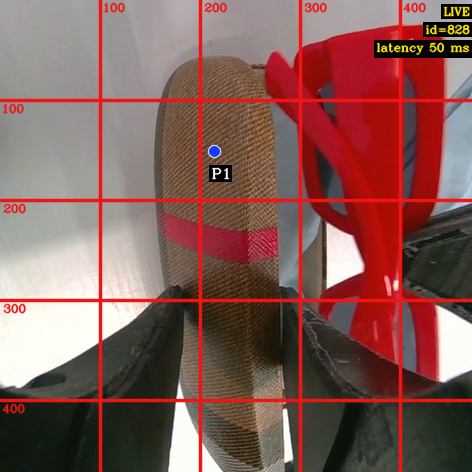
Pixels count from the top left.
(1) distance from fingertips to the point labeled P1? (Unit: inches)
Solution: around 2.0in
